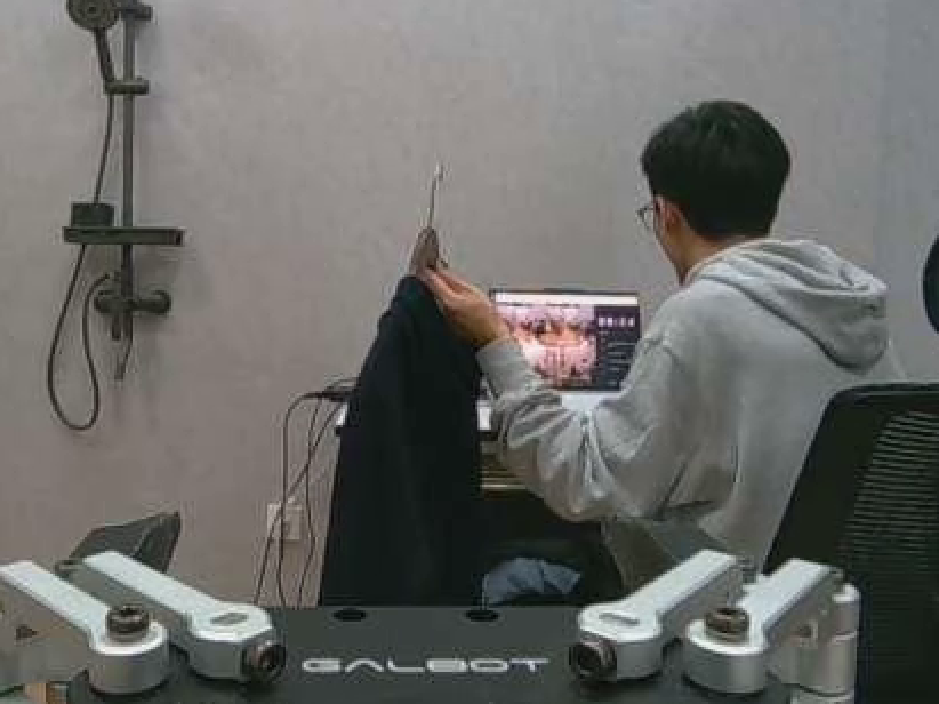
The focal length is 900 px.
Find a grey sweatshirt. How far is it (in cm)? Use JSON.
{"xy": [775, 328], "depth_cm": 109.2}
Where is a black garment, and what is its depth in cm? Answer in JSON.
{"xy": [414, 398], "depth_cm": 117.8}
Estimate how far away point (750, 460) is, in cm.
107.6
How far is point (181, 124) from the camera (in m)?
2.227
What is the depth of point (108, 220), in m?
2.189
